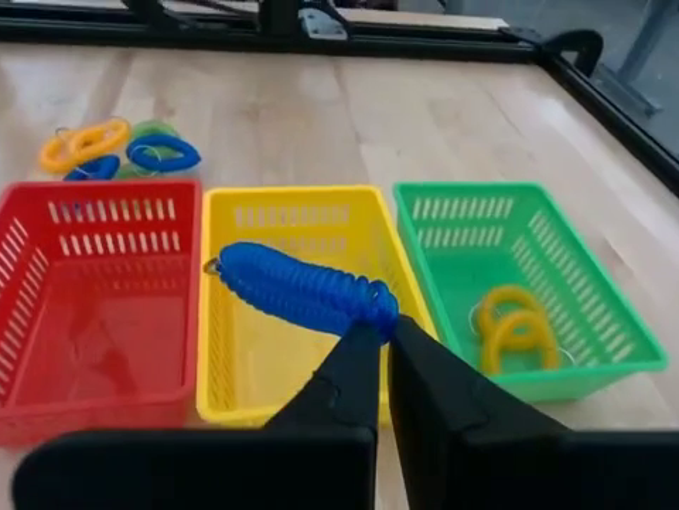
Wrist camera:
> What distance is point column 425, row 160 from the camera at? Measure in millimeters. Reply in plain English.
The photo places point column 425, row 160 at a depth of 432 mm.
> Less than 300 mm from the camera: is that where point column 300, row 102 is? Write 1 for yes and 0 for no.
0
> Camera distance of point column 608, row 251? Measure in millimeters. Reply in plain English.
The camera sees point column 608, row 251 at a depth of 366 mm.
